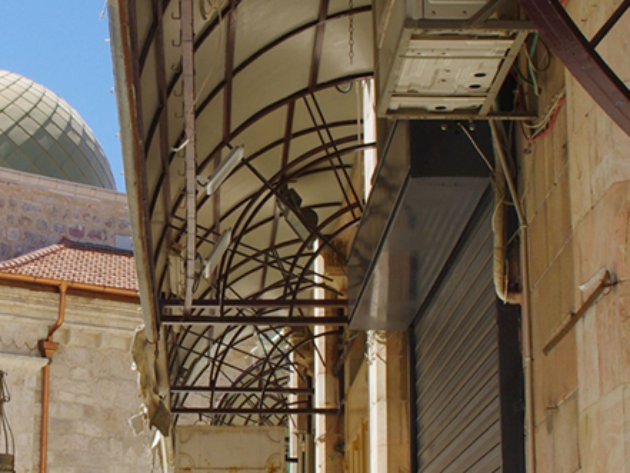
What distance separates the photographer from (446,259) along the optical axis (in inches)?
293

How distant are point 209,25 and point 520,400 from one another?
2.18 m

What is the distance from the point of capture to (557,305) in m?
4.89

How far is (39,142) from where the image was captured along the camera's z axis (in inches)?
1103

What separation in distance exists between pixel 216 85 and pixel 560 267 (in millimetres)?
2920

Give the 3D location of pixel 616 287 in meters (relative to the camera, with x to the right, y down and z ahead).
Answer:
(0.81, 0.14, 4.17)

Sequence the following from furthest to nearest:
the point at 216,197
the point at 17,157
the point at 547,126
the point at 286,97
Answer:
the point at 17,157 → the point at 216,197 → the point at 286,97 → the point at 547,126

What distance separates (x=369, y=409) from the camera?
9.99m

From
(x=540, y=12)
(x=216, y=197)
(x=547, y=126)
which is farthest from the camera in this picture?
(x=216, y=197)

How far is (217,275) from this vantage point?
11.0 metres

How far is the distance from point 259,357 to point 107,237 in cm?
1287

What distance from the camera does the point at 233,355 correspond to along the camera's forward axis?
23.1 meters

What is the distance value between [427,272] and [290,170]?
7.02 feet

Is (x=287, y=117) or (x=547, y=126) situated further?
(x=287, y=117)

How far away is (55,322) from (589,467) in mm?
18560

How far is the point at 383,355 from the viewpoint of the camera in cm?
934

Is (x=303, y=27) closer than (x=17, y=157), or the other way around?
(x=303, y=27)

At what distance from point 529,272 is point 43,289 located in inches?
689

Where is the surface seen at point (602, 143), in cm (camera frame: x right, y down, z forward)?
(80, -26, 431)

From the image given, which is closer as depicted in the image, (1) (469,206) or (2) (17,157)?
(1) (469,206)

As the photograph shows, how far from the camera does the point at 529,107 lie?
540cm

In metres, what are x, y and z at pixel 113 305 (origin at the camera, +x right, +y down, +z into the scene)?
(-3.11, 1.06, 22.67)

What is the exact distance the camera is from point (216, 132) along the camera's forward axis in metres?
8.12
